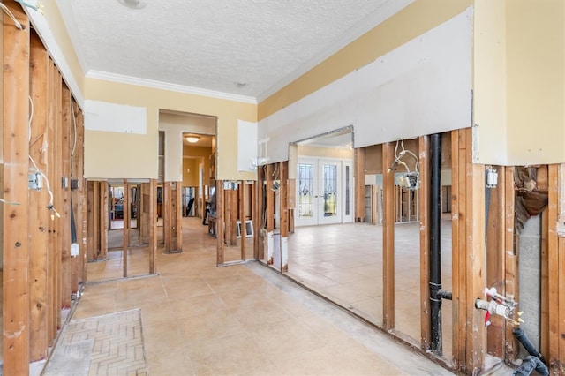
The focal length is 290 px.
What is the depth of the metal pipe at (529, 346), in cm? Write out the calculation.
Endpoints: (516, 327), (543, 363)
True size ≈ 31.4 cm
Size in the image = sqrt((543 - 516)^2 + (363 - 327)^2) = 45 px
Depth = focal length * true size / size in the image = 290 * 31.4 / 45 = 202.4 cm
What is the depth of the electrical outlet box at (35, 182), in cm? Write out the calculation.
Endpoints: (35, 172), (36, 190)
True size ≈ 11.8 cm
Size in the image = sqrt((36 - 35)^2 + (190 - 172)^2) = 18 px
Depth = focal length * true size / size in the image = 290 * 11.8 / 18 = 190.1 cm
